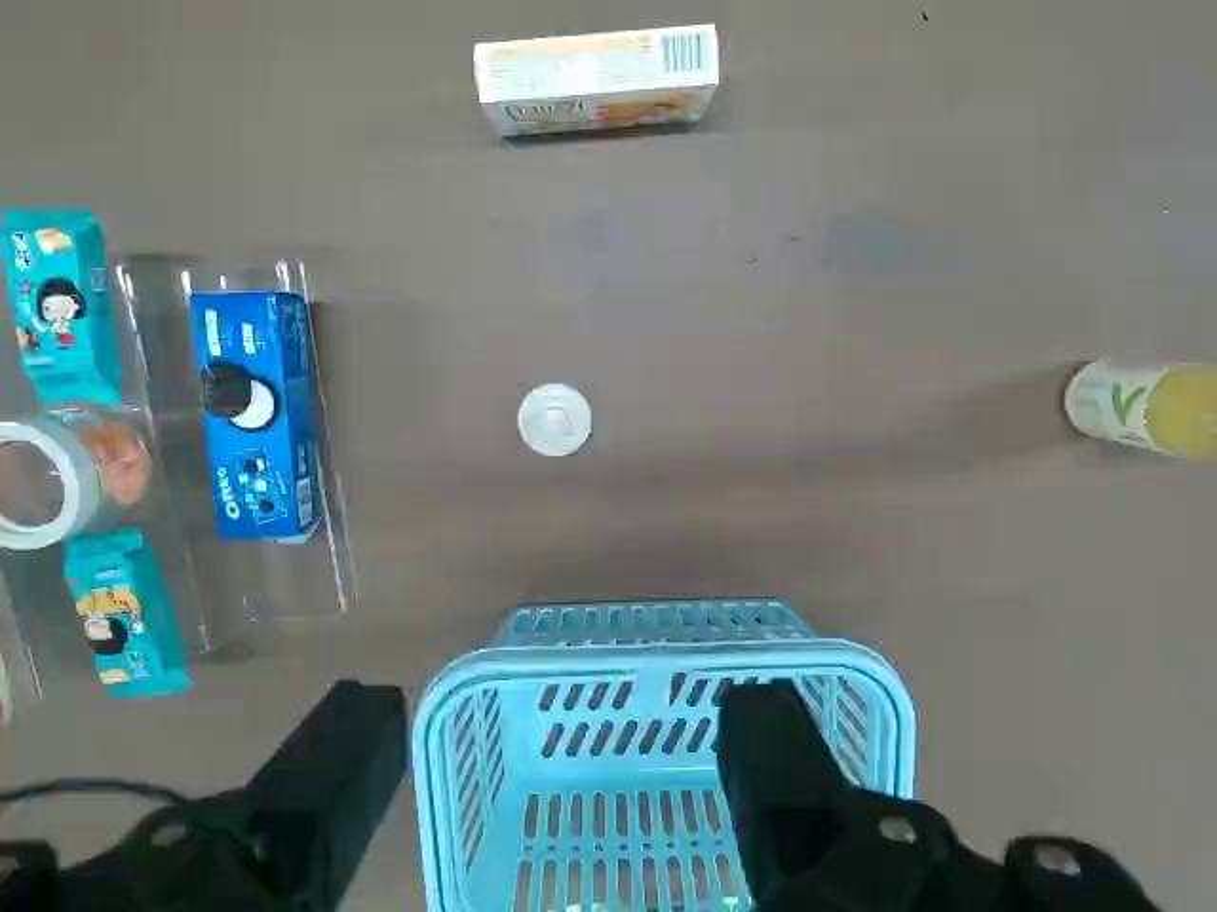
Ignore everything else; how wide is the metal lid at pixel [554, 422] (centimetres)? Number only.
6.1

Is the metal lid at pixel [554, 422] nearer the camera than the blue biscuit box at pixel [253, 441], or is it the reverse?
blue biscuit box

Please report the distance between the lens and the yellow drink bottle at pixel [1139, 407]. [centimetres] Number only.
51.5

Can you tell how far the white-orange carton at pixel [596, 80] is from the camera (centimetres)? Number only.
46.8

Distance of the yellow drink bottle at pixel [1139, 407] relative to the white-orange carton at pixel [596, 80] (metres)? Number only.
0.437

